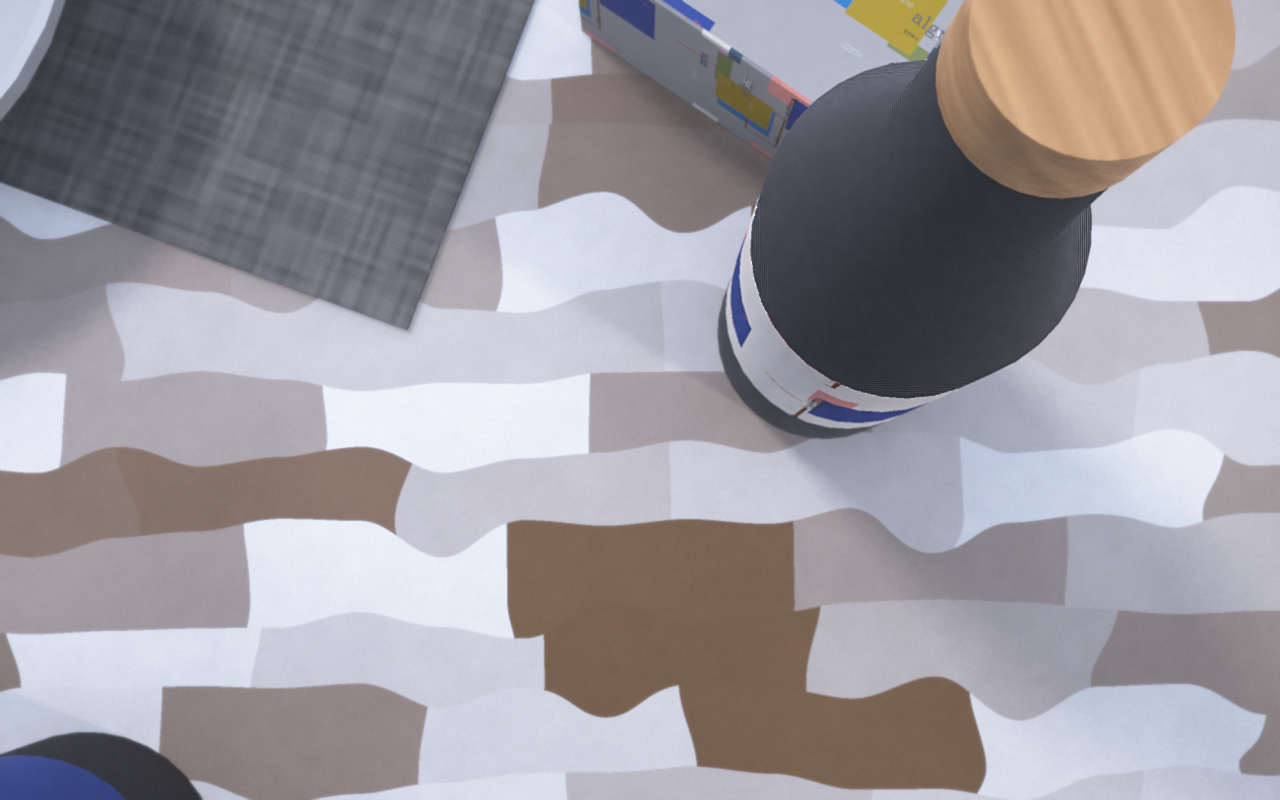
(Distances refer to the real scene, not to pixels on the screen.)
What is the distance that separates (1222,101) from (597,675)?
242 mm

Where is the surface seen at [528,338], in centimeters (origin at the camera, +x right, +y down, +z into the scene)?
(-3.2, -1.7, 38.1)

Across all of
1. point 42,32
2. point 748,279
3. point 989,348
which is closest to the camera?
point 989,348

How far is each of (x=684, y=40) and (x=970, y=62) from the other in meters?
0.200

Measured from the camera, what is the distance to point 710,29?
0.329 meters

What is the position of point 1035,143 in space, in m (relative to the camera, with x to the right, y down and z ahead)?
(0.044, -0.029, 0.151)

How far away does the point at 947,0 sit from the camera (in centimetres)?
33.0

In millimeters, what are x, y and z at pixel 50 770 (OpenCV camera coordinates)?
(-140, 88, 320)

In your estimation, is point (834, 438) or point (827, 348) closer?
point (827, 348)

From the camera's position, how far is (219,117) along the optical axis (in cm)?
38.5

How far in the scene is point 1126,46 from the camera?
151 mm

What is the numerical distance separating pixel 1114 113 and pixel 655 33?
0.217 meters

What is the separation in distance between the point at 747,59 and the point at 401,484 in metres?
0.150

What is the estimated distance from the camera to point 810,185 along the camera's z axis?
0.226 m

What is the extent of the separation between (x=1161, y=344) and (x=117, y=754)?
30.5 centimetres

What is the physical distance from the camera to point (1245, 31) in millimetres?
390

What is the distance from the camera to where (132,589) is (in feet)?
1.227

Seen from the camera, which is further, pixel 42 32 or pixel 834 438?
pixel 834 438

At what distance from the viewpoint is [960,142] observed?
0.545ft

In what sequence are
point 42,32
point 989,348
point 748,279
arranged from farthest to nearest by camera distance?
point 42,32 > point 748,279 > point 989,348

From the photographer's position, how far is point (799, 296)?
0.237m

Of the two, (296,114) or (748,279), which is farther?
(296,114)
